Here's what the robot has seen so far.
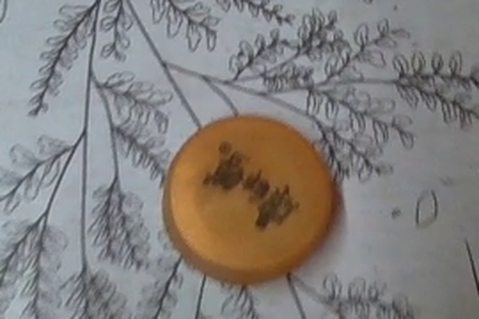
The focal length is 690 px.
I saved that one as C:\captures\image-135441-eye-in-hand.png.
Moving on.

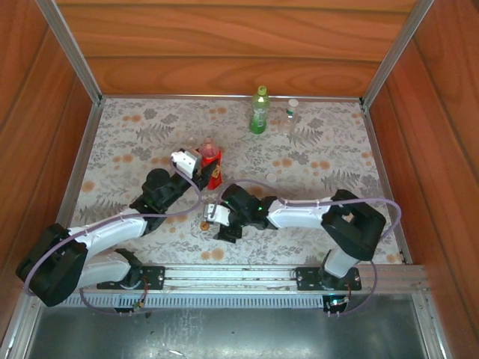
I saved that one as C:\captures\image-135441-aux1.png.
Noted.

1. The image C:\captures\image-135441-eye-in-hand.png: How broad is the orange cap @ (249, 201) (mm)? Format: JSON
{"answer_mm": 30}
